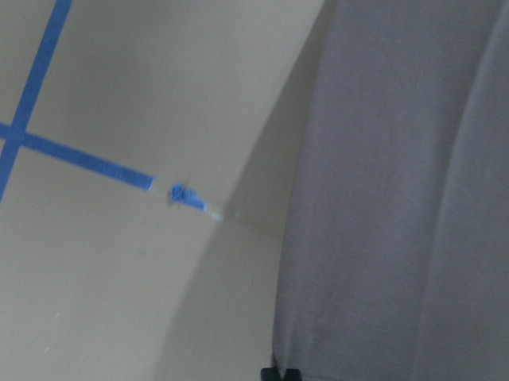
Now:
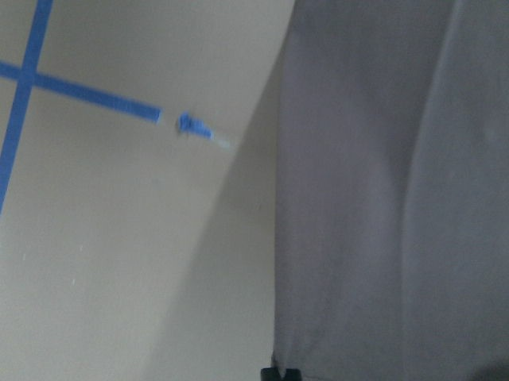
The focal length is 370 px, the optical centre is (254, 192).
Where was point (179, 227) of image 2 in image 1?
[163, 302]
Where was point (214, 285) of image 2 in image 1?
[196, 367]
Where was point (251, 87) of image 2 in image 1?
[249, 160]
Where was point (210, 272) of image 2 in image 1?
[193, 353]
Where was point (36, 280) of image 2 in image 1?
[6, 350]
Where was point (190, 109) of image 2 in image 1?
[184, 179]
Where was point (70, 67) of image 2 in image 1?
[62, 129]
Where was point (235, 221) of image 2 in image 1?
[223, 300]
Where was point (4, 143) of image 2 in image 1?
out of view
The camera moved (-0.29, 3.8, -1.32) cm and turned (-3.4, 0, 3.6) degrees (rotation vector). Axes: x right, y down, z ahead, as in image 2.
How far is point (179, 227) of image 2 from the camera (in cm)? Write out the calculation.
Match in image 1: (163, 302)
Lens distortion: small
Without the rotation = (163, 302) rotated by (3.4, 0, -3.6) degrees = (171, 284)
Disparity in y = 284 - 227 = 57 px
Pixels from centre = 284 - 192 = 92 px
Depth = (focal length * move down - pixels from centre * move ahead) / disparity = (370 * 3.8 - 92 * (-1.32)) / 57 = (1406 - (-121.44)) / 57 = 1527.44 / 57 = 26.8 cm
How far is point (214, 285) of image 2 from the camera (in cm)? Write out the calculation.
Match in image 1: (196, 367)
Lens distortion: small
Without the rotation = (196, 367) rotated by (3.4, 0, -3.6) degrees = (208, 344)
Disparity in y = 344 - 285 = 59 px
Pixels from centre = 344 - 192 = 152 px
Depth = (focal length * move down - pixels from centre * move ahead) / disparity = (370 * 3.8 - 152 * (-1.32)) / 59 = (1406 - (-200.64)) / 59 = 1606.64 / 59 = 27.2 cm
